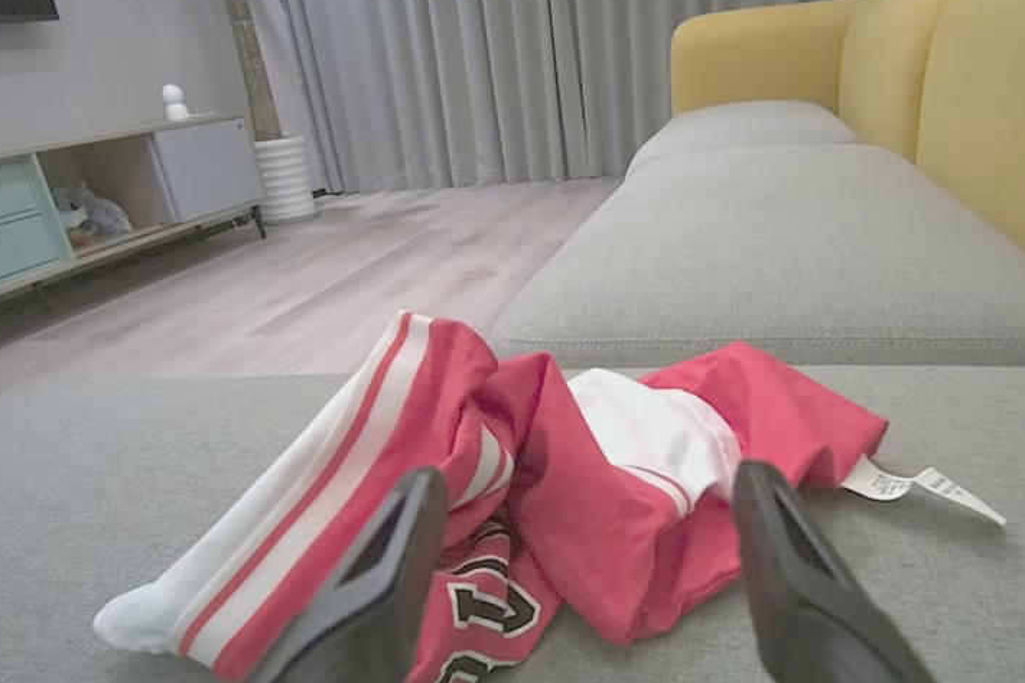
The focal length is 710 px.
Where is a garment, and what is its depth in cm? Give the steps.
Location: (588, 464)
Edge pixels: (475, 681), (505, 362)
Apparent size = √((505 - 475)² + (681 - 362)²) = 320 px
Actual size ≈ 10.4 cm
Distance = focal length × actual size / apparent size = 710 × 10.4 / 320 = 23.1 cm
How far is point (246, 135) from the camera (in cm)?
284.5
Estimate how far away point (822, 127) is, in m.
1.784
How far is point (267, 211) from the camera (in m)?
3.236
